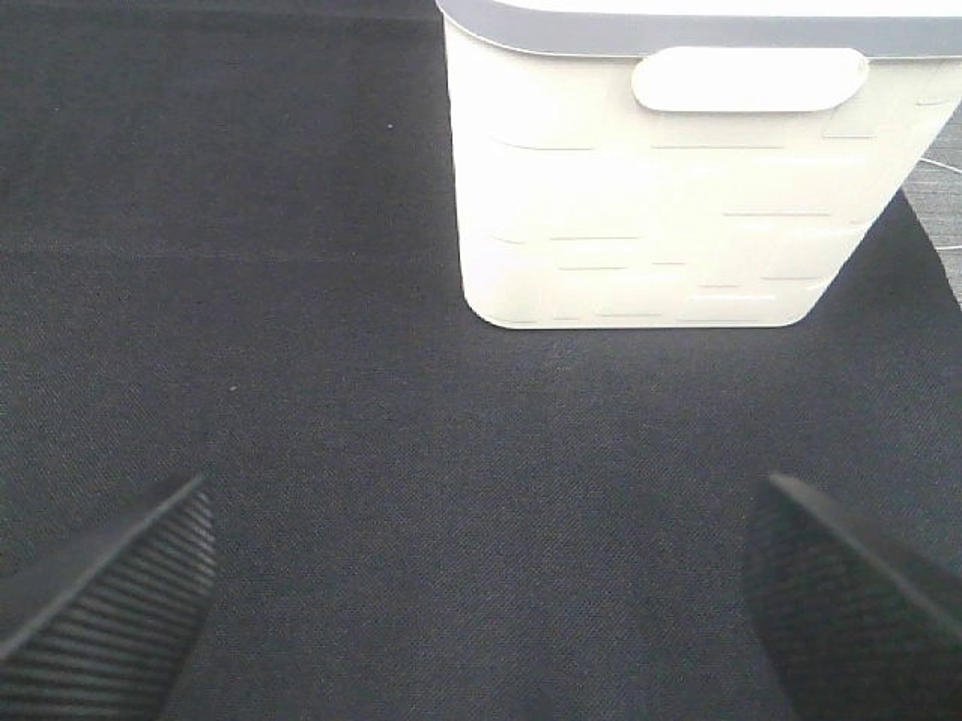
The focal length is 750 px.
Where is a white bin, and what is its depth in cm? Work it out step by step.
Location: (645, 227)
Edges: (454, 164), (914, 164)
Apparent span = 914 - 454 = 460 px
Real span ≈ 21.4 cm
Depth = focal length * real span / apparent span = 750 * 21.4 / 460 = 34.9 cm
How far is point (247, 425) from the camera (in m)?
0.404
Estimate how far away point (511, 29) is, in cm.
29.1
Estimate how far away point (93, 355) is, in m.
0.427
